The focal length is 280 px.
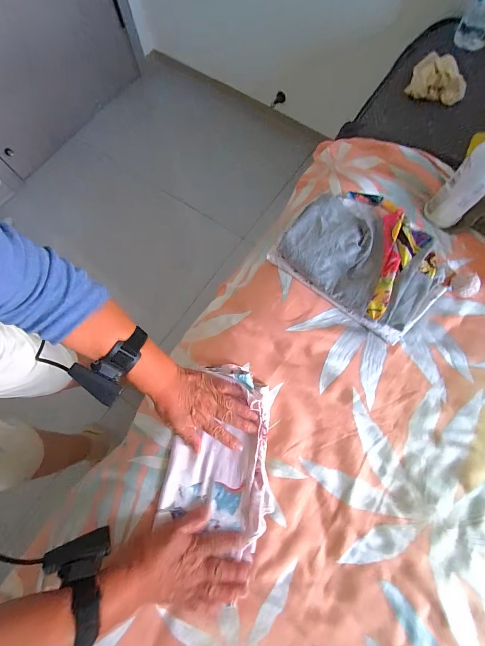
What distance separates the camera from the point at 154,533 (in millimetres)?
391

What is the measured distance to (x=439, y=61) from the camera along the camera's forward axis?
24.98 inches

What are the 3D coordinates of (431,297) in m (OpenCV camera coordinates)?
(0.300, -0.041, 0.446)

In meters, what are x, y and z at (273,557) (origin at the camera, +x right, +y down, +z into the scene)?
(0.044, 0.337, 0.405)

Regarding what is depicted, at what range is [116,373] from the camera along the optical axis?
0.372 meters

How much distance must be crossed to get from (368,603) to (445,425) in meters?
0.272

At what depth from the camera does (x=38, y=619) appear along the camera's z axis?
280mm

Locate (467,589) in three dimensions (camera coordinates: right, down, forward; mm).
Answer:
(306, 364, 385)

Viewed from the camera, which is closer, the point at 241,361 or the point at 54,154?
the point at 241,361

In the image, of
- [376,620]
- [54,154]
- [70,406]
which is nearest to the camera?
[376,620]

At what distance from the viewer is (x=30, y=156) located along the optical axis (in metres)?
1.125

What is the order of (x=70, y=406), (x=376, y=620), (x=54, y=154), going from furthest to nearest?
(x=54, y=154), (x=70, y=406), (x=376, y=620)

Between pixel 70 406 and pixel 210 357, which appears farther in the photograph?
pixel 70 406

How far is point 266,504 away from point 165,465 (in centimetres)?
16.1

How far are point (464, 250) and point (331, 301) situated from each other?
0.274 m

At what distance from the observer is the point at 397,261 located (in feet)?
1.423

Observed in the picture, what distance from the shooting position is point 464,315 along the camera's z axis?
48.6 centimetres

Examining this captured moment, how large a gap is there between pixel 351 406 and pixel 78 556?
0.409 m

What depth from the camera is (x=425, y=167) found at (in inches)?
22.34

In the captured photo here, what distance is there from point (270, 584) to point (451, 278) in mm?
564

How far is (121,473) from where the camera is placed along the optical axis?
441 millimetres

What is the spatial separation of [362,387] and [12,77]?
4.176ft

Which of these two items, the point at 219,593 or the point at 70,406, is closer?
the point at 219,593
